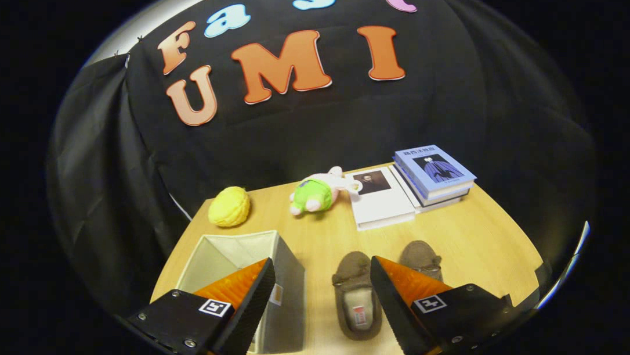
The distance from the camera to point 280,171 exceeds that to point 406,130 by 119 mm.
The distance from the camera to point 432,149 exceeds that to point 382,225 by 113 mm.
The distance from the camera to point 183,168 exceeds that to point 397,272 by 748 mm.
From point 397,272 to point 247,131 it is 802 mm.
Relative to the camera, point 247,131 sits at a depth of 762 mm.
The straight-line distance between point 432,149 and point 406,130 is 204 mm.
